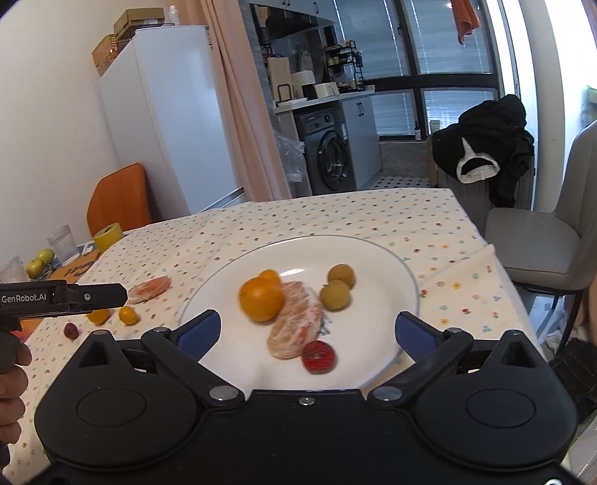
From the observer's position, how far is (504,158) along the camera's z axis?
2.623 feet

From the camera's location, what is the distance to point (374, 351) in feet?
0.629

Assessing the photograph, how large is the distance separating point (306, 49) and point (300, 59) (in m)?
0.219

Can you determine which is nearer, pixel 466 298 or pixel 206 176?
pixel 466 298

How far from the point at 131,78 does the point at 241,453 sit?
1295 millimetres

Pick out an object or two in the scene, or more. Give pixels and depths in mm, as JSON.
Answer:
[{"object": "red fruit", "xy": [319, 356], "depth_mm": 188}]

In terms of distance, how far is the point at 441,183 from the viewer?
1089mm

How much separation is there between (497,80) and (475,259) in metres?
2.507

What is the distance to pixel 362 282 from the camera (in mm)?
260

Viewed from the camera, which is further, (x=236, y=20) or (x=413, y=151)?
(x=413, y=151)

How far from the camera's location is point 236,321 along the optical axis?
25.8cm

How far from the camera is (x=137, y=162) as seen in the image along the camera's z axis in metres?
1.075

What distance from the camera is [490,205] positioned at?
3.129 feet

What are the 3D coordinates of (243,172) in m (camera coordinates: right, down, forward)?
(-0.300, -0.351, 1.263)

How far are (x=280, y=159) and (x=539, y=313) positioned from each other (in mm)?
1350

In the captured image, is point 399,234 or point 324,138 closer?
point 399,234

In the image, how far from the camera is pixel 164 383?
0.054 meters

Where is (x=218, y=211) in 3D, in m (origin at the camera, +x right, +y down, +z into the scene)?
(-0.191, -0.076, 0.578)
